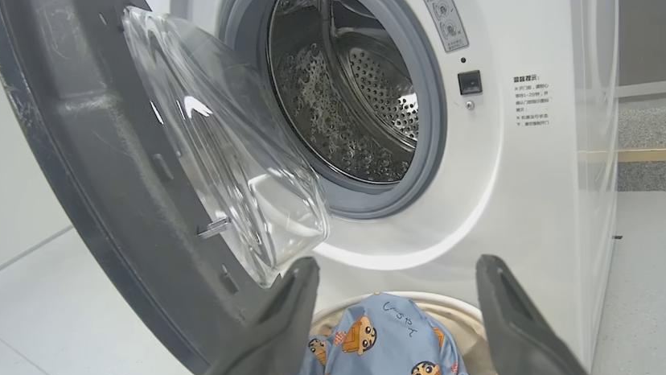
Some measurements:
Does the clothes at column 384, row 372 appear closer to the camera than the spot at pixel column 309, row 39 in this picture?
Yep

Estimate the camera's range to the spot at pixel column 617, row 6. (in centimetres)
54.7

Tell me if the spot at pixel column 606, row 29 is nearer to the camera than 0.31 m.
Nope

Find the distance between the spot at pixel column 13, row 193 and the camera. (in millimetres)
2024

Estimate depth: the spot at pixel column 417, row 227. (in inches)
20.8

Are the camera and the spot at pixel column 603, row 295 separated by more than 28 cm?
Yep

